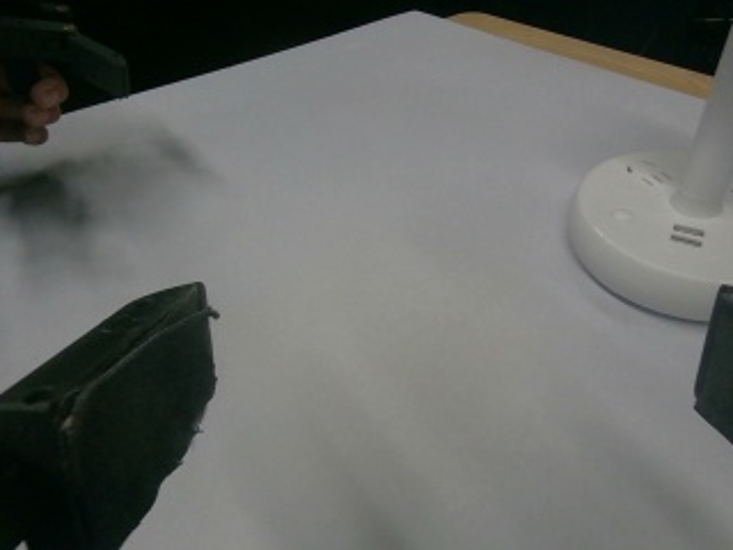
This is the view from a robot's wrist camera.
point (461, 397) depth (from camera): 21.0 centimeters.
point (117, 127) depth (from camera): 44.3 centimeters.
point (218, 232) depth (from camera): 31.6 centimeters.
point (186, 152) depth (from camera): 39.7 centimeters.
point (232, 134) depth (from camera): 41.1 centimeters.
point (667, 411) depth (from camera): 19.2 centimeters.
